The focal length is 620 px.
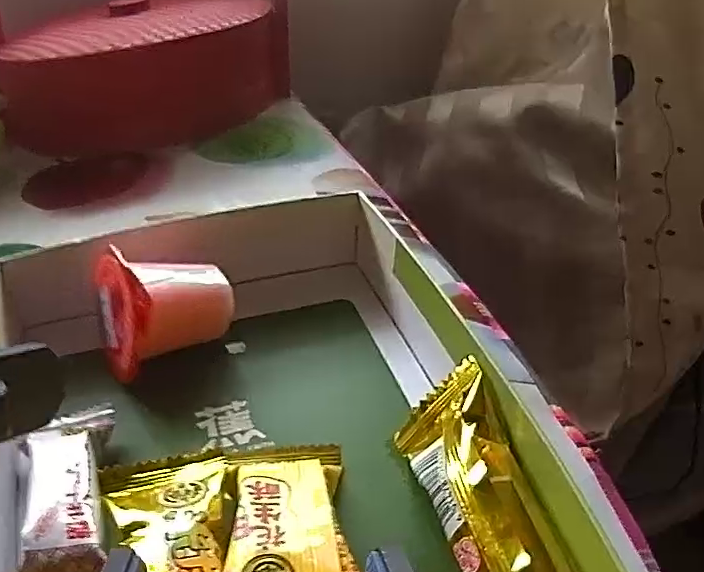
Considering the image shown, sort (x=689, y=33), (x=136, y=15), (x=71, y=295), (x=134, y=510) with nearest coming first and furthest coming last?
(x=134, y=510) < (x=71, y=295) < (x=136, y=15) < (x=689, y=33)

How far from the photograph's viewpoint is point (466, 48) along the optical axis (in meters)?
0.616

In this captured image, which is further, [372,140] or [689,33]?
[372,140]

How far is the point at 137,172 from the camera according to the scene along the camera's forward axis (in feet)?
1.161

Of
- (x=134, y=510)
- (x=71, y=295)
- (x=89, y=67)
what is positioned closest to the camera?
(x=134, y=510)

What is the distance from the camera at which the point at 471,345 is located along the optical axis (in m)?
0.180

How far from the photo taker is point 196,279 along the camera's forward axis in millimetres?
208

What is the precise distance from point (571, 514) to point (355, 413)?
8.2 centimetres

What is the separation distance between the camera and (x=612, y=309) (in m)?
0.494

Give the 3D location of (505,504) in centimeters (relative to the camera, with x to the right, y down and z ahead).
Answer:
(4.0, 5.3, 14.4)

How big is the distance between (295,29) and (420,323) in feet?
1.588

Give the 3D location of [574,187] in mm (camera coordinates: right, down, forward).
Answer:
(197, -92, 516)

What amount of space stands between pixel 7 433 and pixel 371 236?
167 millimetres

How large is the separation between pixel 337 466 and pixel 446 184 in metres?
0.431

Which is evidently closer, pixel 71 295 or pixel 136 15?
pixel 71 295

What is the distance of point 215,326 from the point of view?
213mm

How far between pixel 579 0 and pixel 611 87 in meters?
0.141

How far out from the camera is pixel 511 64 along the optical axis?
2.016ft

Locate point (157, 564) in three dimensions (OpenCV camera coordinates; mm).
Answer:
(-44, 64, 127)

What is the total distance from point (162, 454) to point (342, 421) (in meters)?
0.059

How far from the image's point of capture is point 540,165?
1.725ft

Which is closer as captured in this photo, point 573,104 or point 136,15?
point 136,15

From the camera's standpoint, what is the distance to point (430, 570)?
152mm
